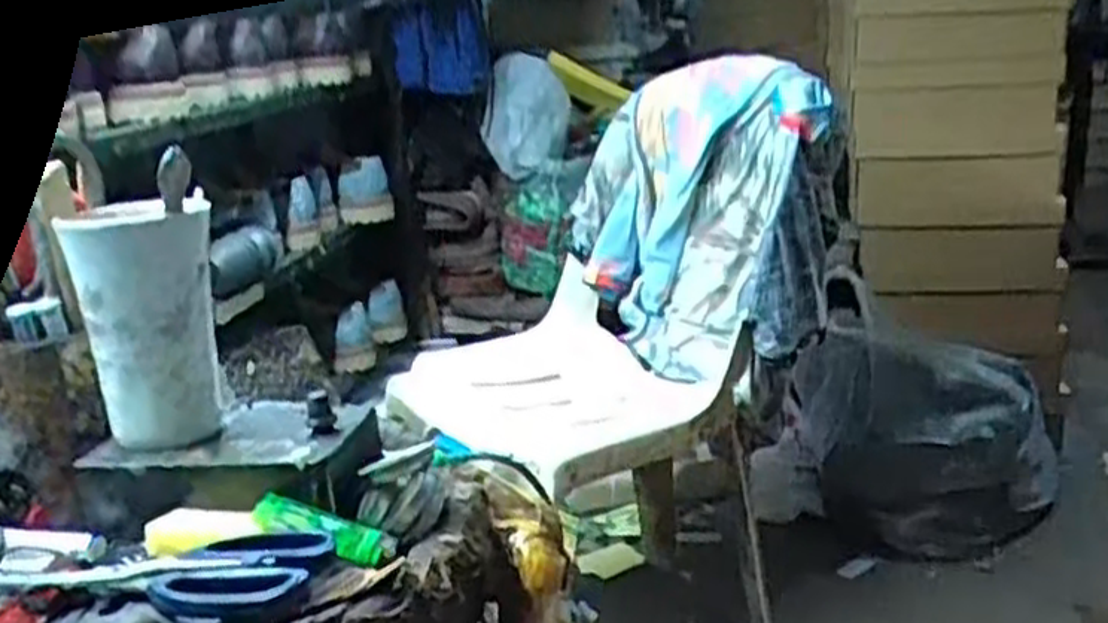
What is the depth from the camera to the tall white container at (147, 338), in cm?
61.6
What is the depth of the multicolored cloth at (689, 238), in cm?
134.8
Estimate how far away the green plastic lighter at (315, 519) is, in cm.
55.6
